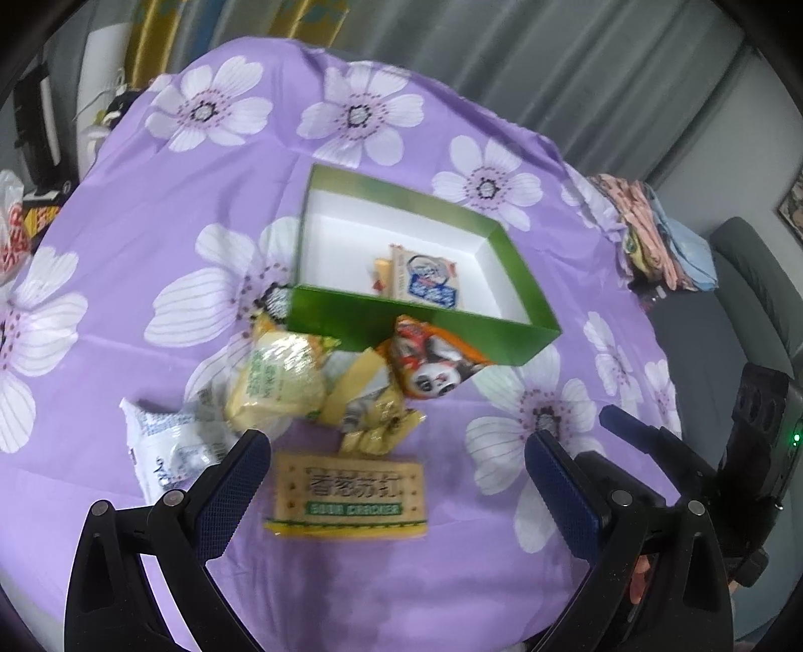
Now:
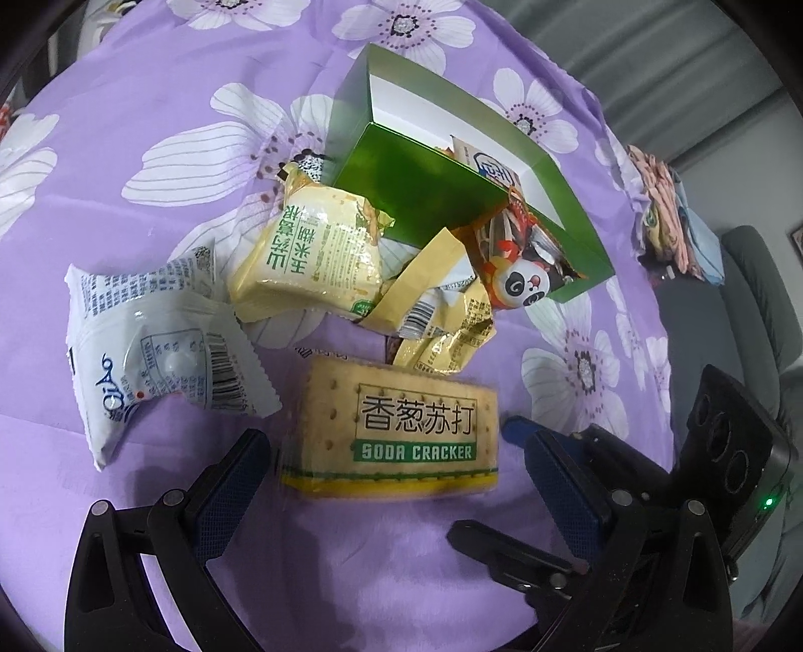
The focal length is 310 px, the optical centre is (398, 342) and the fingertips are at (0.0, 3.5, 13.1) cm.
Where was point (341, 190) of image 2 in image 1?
[291, 332]
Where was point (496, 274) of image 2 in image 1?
[406, 379]
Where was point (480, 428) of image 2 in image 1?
[405, 492]
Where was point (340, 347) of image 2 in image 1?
[304, 441]
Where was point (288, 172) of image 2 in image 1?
[257, 316]
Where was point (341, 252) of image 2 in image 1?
[294, 378]
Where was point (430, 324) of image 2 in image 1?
[361, 422]
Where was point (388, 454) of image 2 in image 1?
[330, 510]
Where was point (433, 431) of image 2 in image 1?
[363, 495]
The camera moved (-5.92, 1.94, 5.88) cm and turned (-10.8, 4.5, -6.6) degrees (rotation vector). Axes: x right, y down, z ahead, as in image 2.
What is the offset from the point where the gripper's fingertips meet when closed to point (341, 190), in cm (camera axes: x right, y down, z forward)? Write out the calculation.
In image 1: (291, 332)
Lens distortion: large, but it has little effect on this depth
Corrected for the turn = (291, 332) rotated by (10.8, -4.5, 6.6) degrees = (265, 257)
Parallax in x = 265 - 341 = -76 px
Pixels from centre = 265 - 398 = -133 px
Depth = (focal length × move right - pixels from centre × move ahead) / parallax = (310 × (-5.92) - (-133) × 5.88) / (-76) = (-1835.2 - (-782.04)) / (-76) = -1053.16 / (-76) = 13.9 cm
Right of the camera ≈ -2.9 cm
Down from the camera ≈ -7.6 cm
From the fingertips = (right, down, depth) - fingertips = (-2.9, -7.6, 13.9) - (0.0, 3.5, 13.1) = (-2.9, -11.1, 0.8) cm
Would closing now pinch that exact spot? no
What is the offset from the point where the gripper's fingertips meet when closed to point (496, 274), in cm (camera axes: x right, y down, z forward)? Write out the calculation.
In image 1: (406, 379)
Lens distortion: small
Corrected for the turn = (406, 379) rotated by (10.8, -4.5, 6.6) degrees = (381, 320)
Parallax in x = 381 - 496 = -115 px
Pixels from centre = 381 - 398 = -17 px
Depth = (focal length × move right - pixels from centre × move ahead) / parallax = (310 × (-5.92) - (-17) × 5.88) / (-115) = (-1835.2 - (-99.96)) / (-115) = -1735.24 / (-115) = 15.1 cm
Right of the camera ≈ 5.0 cm
Down from the camera ≈ -3.5 cm
From the fingertips = (right, down, depth) - fingertips = (5.0, -3.5, 15.1) - (0.0, 3.5, 13.1) = (5.0, -7.0, 2.0) cm
Would closing now pinch that exact spot? no
